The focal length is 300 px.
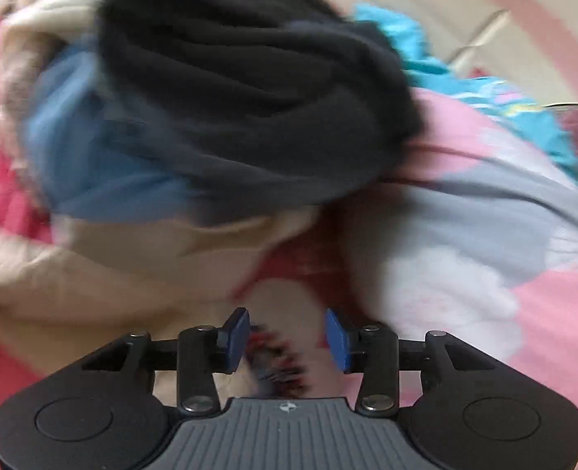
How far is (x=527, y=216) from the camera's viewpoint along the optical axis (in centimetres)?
15.8

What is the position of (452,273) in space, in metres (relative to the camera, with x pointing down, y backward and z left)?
(0.025, -0.180, -0.106)

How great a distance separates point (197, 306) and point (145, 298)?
53mm

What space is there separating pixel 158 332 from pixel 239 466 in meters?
0.249

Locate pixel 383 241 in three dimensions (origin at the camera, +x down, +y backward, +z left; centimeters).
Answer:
(0.6, -25.6, -8.1)

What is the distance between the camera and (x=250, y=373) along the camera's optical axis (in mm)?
273

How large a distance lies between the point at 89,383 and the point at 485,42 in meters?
1.055

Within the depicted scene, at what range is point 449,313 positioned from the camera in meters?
0.167

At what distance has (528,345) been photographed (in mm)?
119

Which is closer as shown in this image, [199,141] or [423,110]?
[199,141]

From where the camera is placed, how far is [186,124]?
0.152 m

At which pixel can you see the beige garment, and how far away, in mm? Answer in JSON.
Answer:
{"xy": [98, 280], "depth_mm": 216}

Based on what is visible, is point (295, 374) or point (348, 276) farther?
point (348, 276)

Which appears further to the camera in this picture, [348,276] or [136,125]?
[348,276]

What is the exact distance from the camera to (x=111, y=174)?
177 mm

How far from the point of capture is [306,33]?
0.615 feet

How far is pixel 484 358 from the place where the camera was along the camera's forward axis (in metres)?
0.068

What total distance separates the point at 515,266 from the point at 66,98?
0.314 meters
